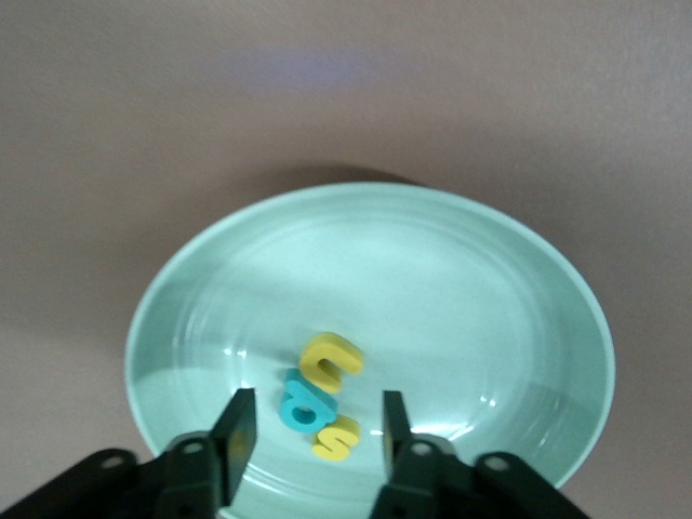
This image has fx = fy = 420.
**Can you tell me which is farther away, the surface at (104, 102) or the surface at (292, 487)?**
the surface at (292, 487)

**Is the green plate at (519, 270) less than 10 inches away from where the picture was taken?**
yes

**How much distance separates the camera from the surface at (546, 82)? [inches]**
5.6 inches

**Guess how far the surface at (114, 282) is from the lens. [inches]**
7.3 inches

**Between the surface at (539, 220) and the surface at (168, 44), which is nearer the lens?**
the surface at (168, 44)

